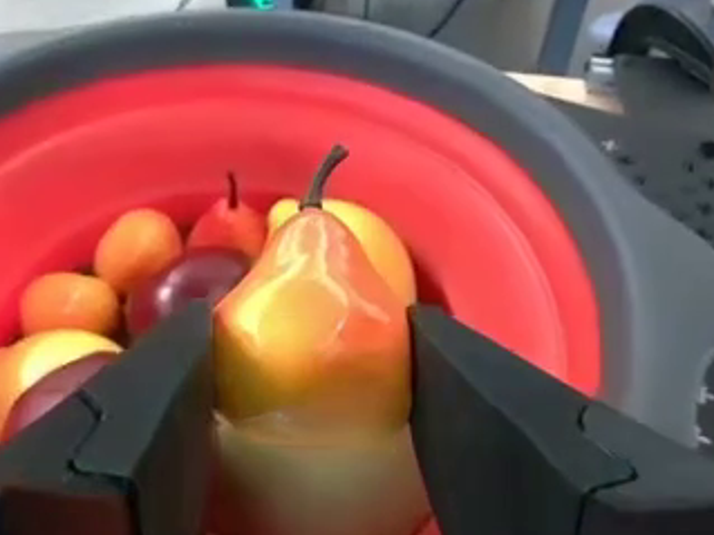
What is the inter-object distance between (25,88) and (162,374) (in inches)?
6.06

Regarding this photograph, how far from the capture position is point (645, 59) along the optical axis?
1.882 ft

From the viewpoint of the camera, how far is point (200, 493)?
0.091 m

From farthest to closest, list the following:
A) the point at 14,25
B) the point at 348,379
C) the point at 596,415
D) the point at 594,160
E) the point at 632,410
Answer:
the point at 14,25, the point at 594,160, the point at 632,410, the point at 348,379, the point at 596,415

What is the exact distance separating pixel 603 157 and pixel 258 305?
11.7 centimetres

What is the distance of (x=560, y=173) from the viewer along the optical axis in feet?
0.610

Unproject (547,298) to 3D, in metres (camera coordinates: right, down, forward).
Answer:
(0.044, 0.007, 0.183)

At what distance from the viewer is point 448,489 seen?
9.0cm

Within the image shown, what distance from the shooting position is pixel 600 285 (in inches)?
6.68

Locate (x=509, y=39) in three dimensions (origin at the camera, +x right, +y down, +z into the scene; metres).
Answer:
(0.415, -0.639, 2.069)

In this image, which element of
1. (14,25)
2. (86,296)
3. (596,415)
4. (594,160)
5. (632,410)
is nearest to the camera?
(596,415)

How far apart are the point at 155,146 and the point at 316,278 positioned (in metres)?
0.138

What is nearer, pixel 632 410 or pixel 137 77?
pixel 632 410

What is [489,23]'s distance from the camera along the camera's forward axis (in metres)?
2.121

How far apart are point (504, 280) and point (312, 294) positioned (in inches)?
4.14

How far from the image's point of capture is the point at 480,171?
20.5 cm

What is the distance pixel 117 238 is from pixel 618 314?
0.459 feet

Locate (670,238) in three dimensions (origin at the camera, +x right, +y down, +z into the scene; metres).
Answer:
(0.067, -0.007, 0.169)

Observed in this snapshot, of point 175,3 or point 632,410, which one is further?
point 175,3

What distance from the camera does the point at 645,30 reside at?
586mm

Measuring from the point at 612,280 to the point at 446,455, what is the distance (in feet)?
0.290

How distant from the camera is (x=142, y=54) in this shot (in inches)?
8.28

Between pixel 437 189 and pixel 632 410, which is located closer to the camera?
pixel 632 410
